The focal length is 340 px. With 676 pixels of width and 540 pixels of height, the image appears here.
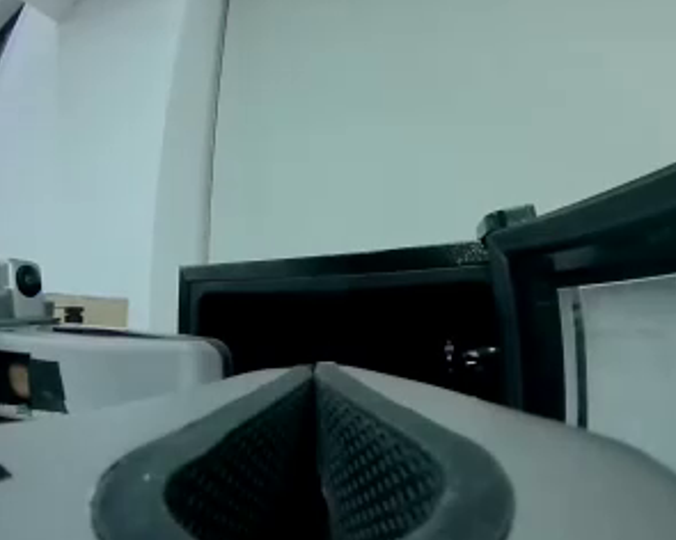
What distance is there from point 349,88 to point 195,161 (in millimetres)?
601

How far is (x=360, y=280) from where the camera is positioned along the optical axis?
334 millimetres

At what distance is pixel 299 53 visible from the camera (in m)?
1.079

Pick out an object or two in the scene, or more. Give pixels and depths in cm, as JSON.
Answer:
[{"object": "fridge", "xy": [333, 298], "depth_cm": 35.3}]

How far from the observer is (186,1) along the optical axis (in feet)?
3.454

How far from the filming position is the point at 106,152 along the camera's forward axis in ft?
3.676

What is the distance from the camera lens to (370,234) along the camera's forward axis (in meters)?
0.966

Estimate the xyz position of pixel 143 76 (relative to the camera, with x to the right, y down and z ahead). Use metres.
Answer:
(-0.761, -0.726, 1.084)

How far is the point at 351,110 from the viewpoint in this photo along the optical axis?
3.275ft

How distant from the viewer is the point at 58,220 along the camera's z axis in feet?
3.982

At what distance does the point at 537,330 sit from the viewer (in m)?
0.212

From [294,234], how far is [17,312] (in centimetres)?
91.9

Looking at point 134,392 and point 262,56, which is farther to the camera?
point 262,56

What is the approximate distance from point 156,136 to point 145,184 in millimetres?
172

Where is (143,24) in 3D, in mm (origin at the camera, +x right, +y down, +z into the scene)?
(-859, -1047, 1133)

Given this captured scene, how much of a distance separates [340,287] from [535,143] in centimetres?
78.6

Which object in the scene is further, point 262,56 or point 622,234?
point 262,56

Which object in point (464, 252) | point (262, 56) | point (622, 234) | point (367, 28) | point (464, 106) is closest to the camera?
point (622, 234)
